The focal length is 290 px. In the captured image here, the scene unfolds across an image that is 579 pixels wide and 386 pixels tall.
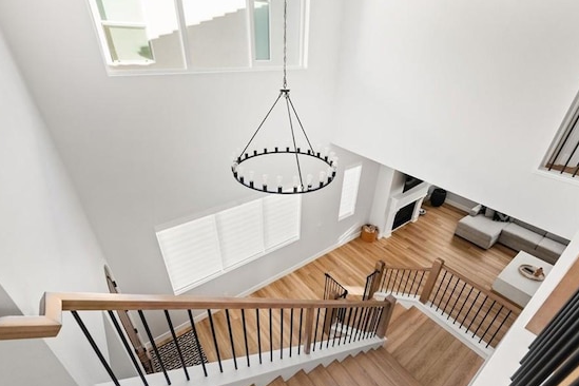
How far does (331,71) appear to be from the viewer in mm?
4655

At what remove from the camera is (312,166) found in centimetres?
517

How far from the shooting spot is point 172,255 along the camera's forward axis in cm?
424

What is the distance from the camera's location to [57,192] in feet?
7.89

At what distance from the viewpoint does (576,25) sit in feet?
8.04

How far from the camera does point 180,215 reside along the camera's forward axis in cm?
404

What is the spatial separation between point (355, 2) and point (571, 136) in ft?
10.5

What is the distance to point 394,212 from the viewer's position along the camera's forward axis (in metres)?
6.89

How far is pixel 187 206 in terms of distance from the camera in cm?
403

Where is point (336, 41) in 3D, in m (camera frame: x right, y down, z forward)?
(0.75, -2.34, 4.51)

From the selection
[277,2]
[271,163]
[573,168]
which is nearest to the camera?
[573,168]

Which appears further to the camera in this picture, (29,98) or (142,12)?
(142,12)

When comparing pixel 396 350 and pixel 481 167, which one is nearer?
pixel 481 167

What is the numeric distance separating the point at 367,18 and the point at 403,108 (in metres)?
1.38

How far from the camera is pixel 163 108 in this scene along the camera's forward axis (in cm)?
336

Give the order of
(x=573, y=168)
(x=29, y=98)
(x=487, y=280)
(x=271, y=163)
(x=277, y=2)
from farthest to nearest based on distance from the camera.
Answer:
(x=487, y=280), (x=271, y=163), (x=277, y=2), (x=573, y=168), (x=29, y=98)

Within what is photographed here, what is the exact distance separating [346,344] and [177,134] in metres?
3.33

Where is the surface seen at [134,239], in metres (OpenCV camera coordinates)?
(-1.99, 0.61, 3.73)

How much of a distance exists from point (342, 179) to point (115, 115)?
13.4 feet

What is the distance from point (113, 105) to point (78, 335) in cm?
230

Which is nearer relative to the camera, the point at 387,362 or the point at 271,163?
the point at 387,362

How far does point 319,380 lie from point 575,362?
108 inches

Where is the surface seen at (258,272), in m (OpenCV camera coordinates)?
(-0.58, 1.54, 5.44)
